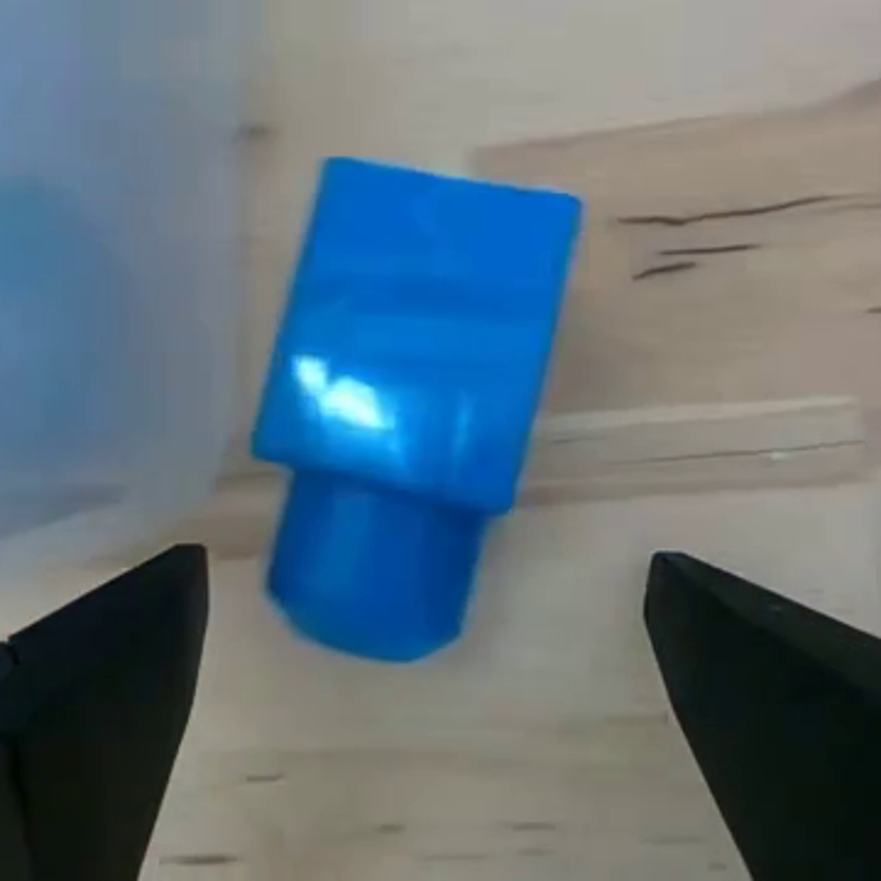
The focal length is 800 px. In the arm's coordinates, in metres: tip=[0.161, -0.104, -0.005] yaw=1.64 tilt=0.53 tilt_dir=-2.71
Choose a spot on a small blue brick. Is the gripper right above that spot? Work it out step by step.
Small blue brick: at (417, 405)
Spot straight below the gripper: (432, 579)
Offset right in the picture ~ 0.000 m
Offset up in the picture ~ 0.020 m
Picture right, in the arm's axes = (cos(yaw), sin(yaw)) = (cos(1.64), sin(1.64)) = (-0.069, 0.998)
Picture up, in the arm's axes = (-sin(yaw), cos(yaw)) = (-0.998, -0.069)
Move = offset right * picture right + offset up * picture up = 0.000 * (-0.069, 0.998) + 0.020 * (-0.998, -0.069) = (-0.020, -0.001) m
Target = tip + move = (0.161, -0.104) + (-0.020, -0.001) = (0.141, -0.105) m
Length of the move = sqrt((-0.020)**2 + (-0.001)**2) = 0.02002 m
Lined up (within 0.02 m)? 0.02002 >= 0.02, so no
